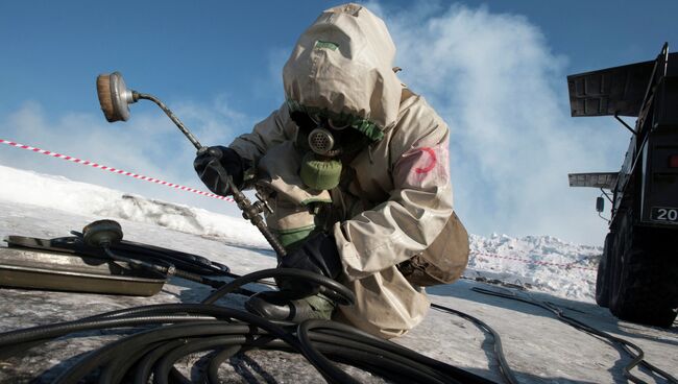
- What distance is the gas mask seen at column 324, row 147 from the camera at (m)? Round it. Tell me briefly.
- It's about 1.6 meters away.
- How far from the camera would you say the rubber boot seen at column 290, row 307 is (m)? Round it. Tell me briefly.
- Looks like 1.5 meters.
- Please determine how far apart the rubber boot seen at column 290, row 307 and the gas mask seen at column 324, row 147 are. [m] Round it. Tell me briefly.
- Estimated: 0.4 meters.
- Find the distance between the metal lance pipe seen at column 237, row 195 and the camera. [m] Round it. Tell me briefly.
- I'd estimate 1.7 meters.
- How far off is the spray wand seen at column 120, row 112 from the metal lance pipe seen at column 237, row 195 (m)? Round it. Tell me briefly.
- Best guess: 0.4 meters.
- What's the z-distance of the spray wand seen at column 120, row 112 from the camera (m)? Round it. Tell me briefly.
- 1.6 meters or so.
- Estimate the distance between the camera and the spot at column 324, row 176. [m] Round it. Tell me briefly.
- It's roughly 1.6 meters from the lens.
